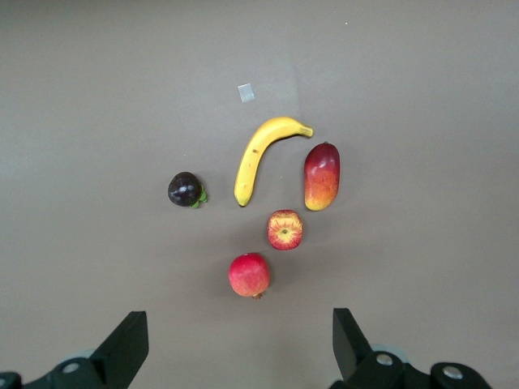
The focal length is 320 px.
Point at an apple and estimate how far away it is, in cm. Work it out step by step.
Location: (285, 223)
Opposite edges: (284, 210), (284, 250)
Size in pixels = 250 - 210 = 40 px
Actual size ≈ 7.0 cm
Depth = focal length × actual size / size in pixels = 320 × 7.0 / 40 = 56.0 cm
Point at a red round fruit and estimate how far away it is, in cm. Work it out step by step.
Location: (249, 275)
Opposite edges: (248, 253), (248, 296)
Size in pixels = 296 - 253 = 43 px
Actual size ≈ 7.7 cm
Depth = focal length × actual size / size in pixels = 320 × 7.7 / 43 = 57.3 cm
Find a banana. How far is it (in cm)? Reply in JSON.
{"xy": [276, 129], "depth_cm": 55.1}
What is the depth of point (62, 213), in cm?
61.2
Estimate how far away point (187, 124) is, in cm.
58.5
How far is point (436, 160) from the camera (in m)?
0.587
